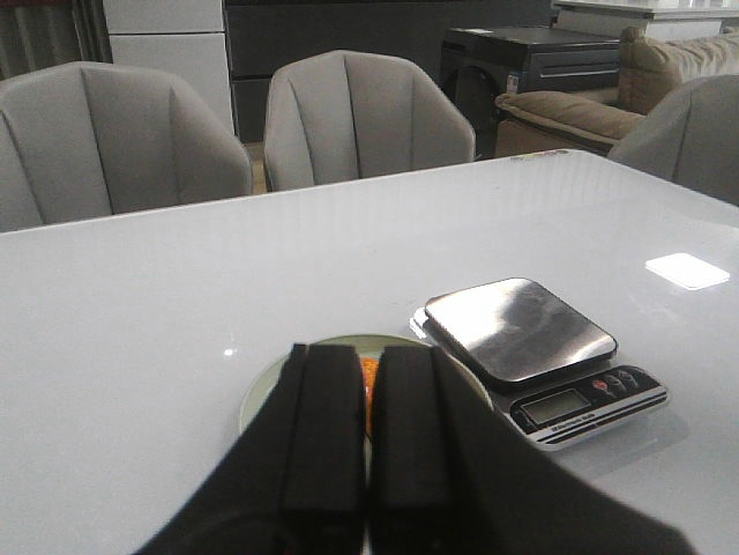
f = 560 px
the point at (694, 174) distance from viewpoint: 110.3 centimetres.
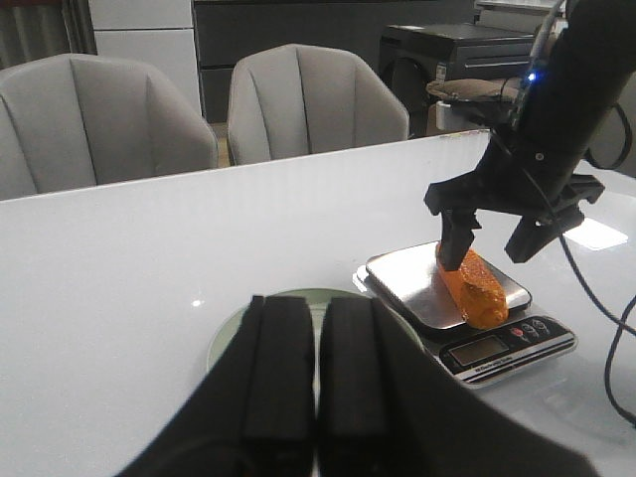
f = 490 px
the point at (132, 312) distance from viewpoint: 54.0 centimetres.
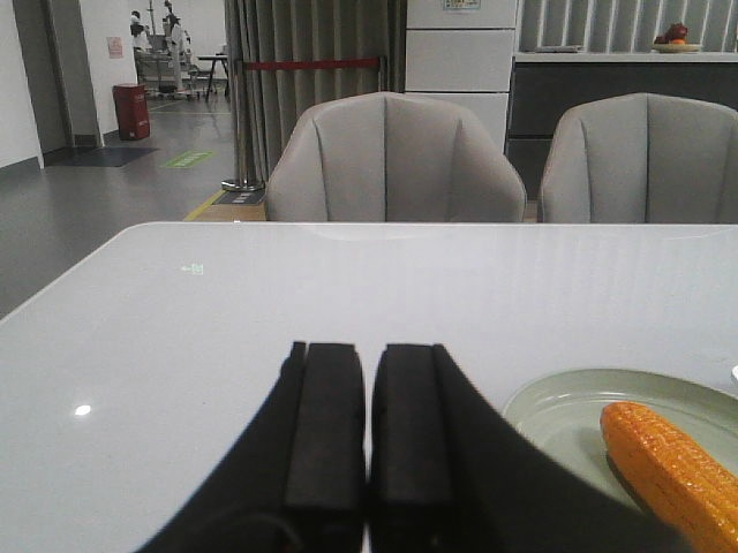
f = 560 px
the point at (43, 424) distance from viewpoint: 41.9 centimetres.
